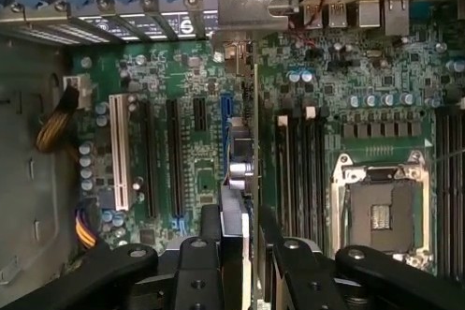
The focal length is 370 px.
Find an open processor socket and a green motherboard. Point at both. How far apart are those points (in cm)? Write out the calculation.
Open processor socket: pixel (378, 213), depth ≈ 28.3 cm
Green motherboard: pixel (190, 71), depth ≈ 28.0 cm
Difference across the image ≈ 18.1 cm
Depth difference = 28.3 - 28.0 = 0.3 cm
Distance = √(difference across the image² + depth difference²) = √(18.1² + 0.3²) = 18.1 cm
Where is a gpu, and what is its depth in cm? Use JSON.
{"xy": [249, 155], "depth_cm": 14.5}
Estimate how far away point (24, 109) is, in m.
0.22
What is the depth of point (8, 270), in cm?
19.5
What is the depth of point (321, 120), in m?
0.27
